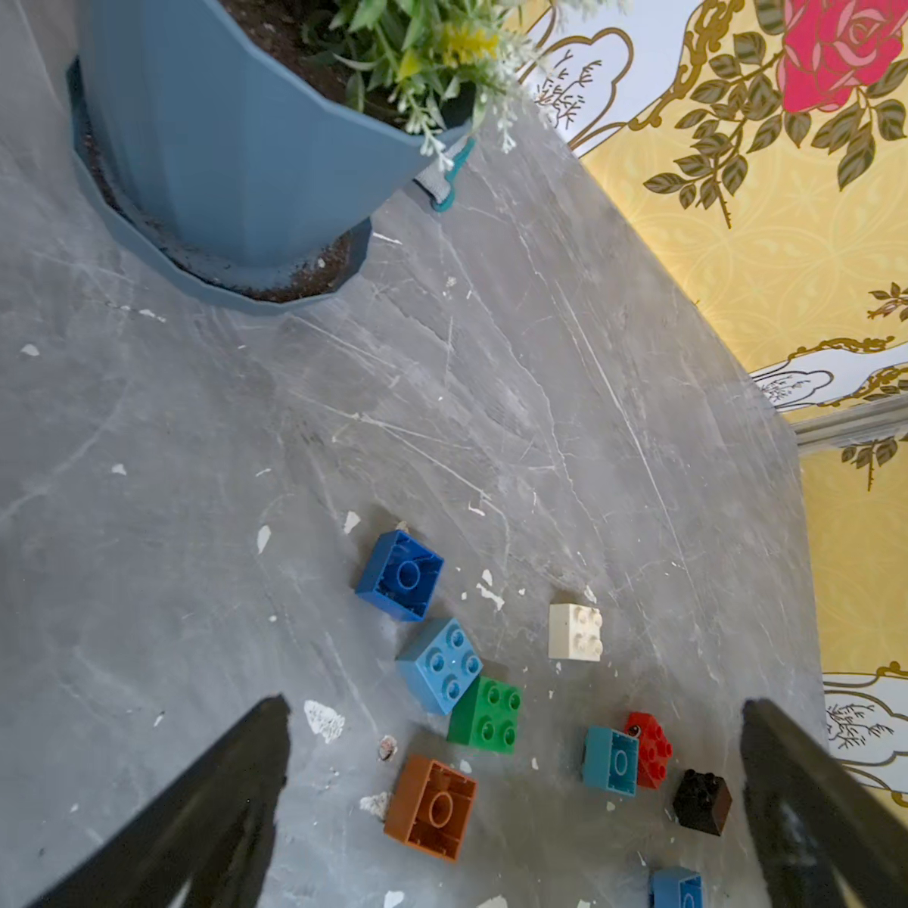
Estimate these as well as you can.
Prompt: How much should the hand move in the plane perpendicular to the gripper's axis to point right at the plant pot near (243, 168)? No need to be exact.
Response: Left: 9 centimeters / up: 9 centimeters

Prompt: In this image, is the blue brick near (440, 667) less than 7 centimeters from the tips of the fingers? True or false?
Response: False

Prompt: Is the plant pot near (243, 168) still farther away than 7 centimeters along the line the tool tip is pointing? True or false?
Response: True

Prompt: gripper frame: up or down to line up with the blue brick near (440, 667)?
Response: Down

